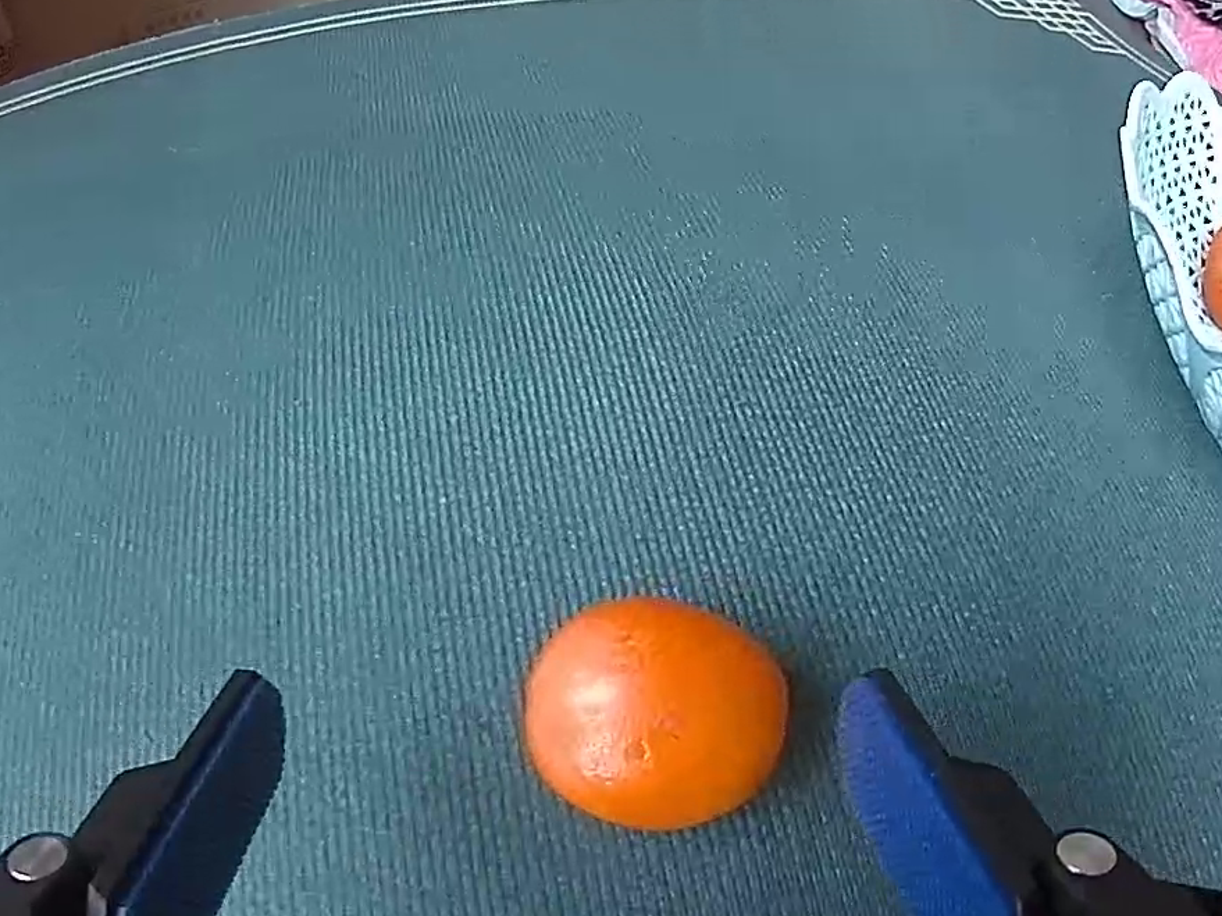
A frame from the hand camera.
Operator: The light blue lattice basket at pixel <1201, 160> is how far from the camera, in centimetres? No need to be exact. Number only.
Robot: 21
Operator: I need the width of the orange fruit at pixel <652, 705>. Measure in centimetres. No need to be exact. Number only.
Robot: 4
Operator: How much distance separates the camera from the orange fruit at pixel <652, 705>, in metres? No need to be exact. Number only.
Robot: 0.12
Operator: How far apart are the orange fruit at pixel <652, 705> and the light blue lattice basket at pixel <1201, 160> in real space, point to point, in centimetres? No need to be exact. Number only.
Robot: 26
